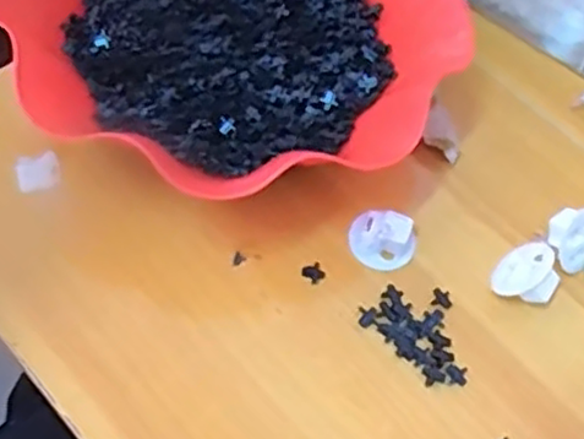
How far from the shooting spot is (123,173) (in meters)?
0.384

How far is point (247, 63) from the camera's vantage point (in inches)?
15.98

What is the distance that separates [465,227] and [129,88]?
18.0cm

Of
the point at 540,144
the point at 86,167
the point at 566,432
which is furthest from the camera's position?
the point at 540,144

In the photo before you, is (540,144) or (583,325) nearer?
(583,325)

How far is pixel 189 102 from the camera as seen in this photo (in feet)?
1.268

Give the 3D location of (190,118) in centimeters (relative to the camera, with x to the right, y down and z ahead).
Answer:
(-5.0, -5.0, 38.8)

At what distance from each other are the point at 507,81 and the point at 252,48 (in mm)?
143

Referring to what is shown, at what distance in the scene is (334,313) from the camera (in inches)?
14.50

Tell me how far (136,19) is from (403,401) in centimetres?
22.3

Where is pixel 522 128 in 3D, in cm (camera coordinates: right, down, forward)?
(12.5, -5.0, 42.8)

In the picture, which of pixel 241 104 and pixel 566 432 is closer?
pixel 566 432

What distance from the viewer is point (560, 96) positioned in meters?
0.439

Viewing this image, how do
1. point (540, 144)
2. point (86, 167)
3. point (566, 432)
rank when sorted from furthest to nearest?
point (540, 144) → point (86, 167) → point (566, 432)

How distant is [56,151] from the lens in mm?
391

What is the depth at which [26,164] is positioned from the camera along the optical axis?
38.5 centimetres

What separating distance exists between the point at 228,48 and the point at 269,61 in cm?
2.3

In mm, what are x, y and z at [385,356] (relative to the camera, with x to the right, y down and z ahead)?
(42, 61, 360)

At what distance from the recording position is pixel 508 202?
408 mm

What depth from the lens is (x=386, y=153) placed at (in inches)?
13.66

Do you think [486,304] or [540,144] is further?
[540,144]

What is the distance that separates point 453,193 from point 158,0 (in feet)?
0.586

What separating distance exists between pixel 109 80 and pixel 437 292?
7.35 inches
